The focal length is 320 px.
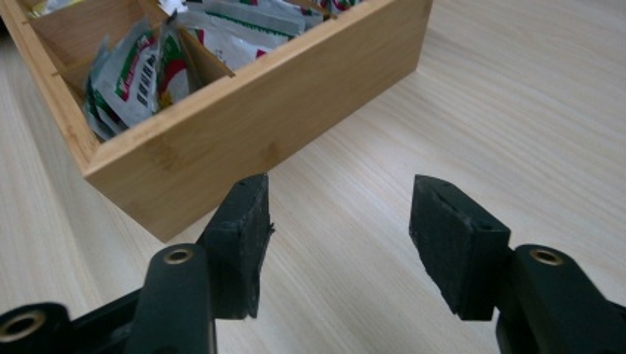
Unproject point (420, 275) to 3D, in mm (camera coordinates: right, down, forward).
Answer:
(58, 53, 174)

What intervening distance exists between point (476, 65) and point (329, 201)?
17.4 cm

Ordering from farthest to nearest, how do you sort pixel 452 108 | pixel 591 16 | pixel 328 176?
pixel 591 16, pixel 452 108, pixel 328 176

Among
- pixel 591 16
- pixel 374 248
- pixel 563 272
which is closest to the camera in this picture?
pixel 563 272

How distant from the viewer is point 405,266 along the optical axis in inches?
6.96

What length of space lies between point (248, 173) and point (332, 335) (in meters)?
0.105

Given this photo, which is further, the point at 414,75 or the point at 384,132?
the point at 414,75

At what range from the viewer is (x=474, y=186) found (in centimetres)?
20.1

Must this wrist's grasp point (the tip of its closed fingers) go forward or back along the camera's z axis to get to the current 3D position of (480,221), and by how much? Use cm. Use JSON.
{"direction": "back", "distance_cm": 4.2}

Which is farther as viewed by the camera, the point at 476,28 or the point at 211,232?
the point at 476,28

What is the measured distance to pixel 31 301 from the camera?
17.9 centimetres

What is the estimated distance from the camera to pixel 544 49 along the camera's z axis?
10.54 inches

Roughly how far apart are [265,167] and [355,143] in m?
0.065

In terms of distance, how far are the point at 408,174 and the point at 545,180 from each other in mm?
85

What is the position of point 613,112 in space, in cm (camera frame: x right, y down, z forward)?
(21.3, -4.5, 22.6)

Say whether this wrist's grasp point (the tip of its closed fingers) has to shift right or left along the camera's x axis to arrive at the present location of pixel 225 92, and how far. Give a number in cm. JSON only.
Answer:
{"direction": "left", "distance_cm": 5.1}

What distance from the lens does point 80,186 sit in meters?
0.221

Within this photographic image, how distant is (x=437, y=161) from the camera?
21.3cm

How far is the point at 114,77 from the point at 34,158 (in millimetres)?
143

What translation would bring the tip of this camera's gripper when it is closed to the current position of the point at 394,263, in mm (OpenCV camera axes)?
(37, 42, 65)

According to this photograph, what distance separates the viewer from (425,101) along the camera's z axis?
0.243 meters

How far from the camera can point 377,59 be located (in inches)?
8.55

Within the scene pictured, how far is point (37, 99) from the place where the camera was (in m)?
0.276

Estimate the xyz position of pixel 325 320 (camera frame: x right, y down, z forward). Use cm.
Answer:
(0.7, 7.4, 16.4)

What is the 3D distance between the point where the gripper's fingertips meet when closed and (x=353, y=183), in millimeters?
97

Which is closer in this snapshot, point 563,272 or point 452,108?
point 563,272

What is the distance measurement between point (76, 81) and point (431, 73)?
9.66 inches
